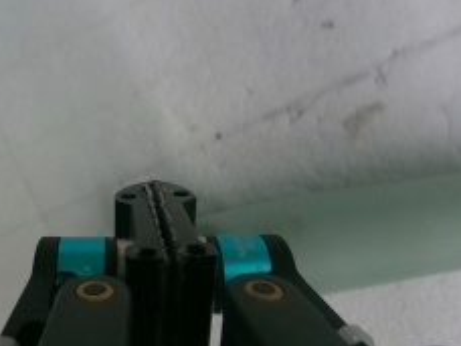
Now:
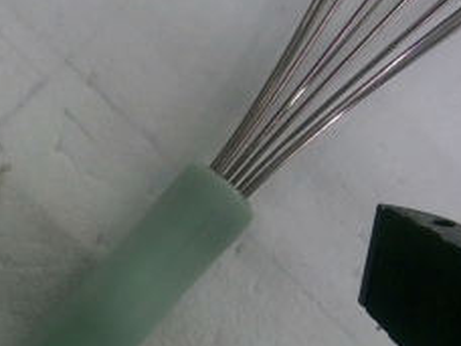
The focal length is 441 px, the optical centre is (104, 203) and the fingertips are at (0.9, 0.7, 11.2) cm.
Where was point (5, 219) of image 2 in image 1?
[348, 162]
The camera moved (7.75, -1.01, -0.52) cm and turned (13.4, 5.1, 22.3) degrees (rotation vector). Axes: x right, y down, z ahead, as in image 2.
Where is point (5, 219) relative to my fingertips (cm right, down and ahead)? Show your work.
Match in image 1: (348, 162)
Lens distortion: small
With the camera's turn undone = (348, 162) rotated by (-13.4, -5.1, -22.3) degrees = (284, 185)
Parallax in x = 284 - 5 = 279 px
Pixels from centre = 284 - 104 = 180 px
Depth = (focal length · move right - pixels from centre · move ahead) / parallax = (441 · 7.75 - 180 · (-0.52)) / 279 = (3417.75 - (-93.6)) / 279 = 3511.35 / 279 = 12.6 cm
Right of the camera = (x - centre x) · depth / focal length = (5 - 104) · 12.6 / 441 = -2.8 cm
Down from the camera = (y - centre y) · depth / focal length = (219 - 203) · 12.6 / 441 = 0.5 cm
Offset = (right, down, depth) - fingertips = (-2.8, 0.5, 12.6) - (0.9, 0.7, 11.2) = (-3.7, -0.2, 1.4) cm
Between the fingers? maybe
